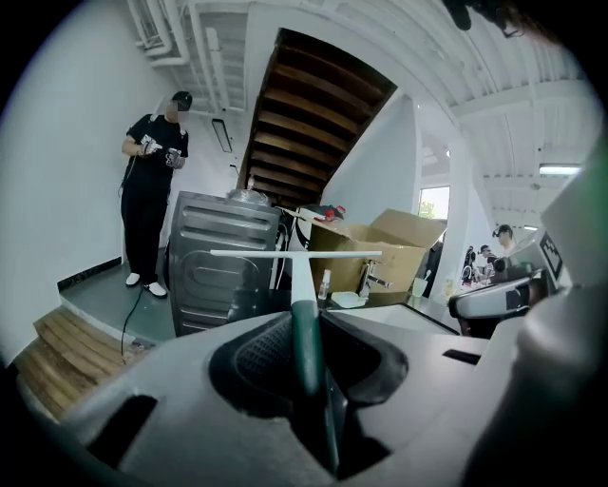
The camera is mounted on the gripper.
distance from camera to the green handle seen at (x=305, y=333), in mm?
88 mm
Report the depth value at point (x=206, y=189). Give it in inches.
126.9 in
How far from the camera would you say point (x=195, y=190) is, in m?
2.649 m
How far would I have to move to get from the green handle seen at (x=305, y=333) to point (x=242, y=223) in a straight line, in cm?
62.2 cm
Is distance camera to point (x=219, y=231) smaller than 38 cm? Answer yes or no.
no
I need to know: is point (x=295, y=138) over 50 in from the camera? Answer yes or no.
yes
